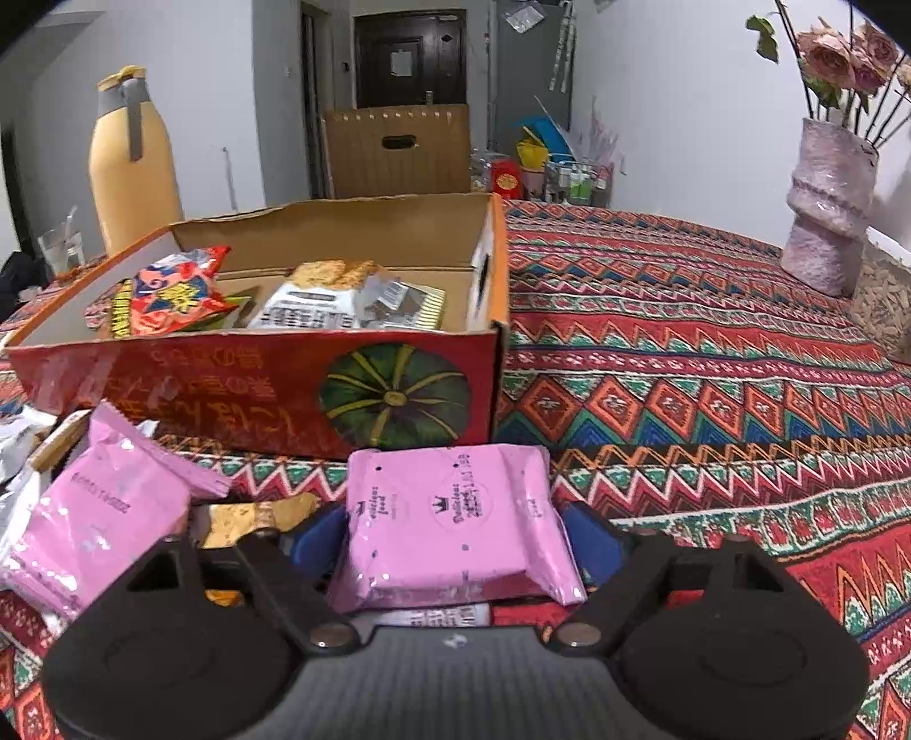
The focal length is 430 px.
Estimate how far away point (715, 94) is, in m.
0.710
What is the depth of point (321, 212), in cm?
31.7
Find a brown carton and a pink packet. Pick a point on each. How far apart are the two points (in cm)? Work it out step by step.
Brown carton: at (398, 151), depth ~ 94.3 cm
Pink packet: at (449, 523), depth ~ 11.8 cm
Gap in the image plane ~ 72.0 cm
Depth gap = 94.3 - 11.8 = 82.5 cm
Total distance = sqrt(gap in the image plane**2 + depth gap**2) = sqrt(72.0**2 + 82.5**2) = 109.5 cm
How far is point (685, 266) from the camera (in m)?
0.394
